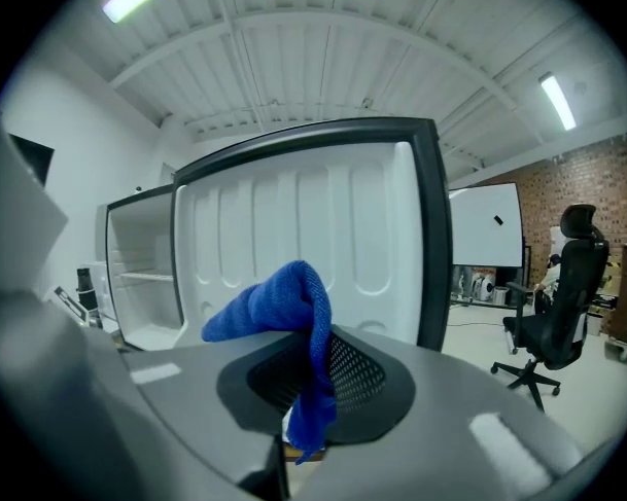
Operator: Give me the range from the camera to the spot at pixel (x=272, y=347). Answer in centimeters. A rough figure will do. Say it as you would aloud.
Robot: seven centimetres
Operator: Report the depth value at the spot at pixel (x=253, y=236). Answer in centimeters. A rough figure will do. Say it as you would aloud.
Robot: nineteen centimetres
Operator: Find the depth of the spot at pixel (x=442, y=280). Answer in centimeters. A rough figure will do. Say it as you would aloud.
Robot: twelve centimetres
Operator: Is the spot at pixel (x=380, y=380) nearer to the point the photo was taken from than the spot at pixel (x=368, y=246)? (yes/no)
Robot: yes
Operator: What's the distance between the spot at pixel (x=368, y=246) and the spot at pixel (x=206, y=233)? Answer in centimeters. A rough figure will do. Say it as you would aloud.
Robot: twenty-three centimetres
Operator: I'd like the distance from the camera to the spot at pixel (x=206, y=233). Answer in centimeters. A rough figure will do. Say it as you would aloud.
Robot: twenty-one centimetres
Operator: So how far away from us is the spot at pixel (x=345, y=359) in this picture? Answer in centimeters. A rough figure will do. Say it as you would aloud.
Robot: eight centimetres
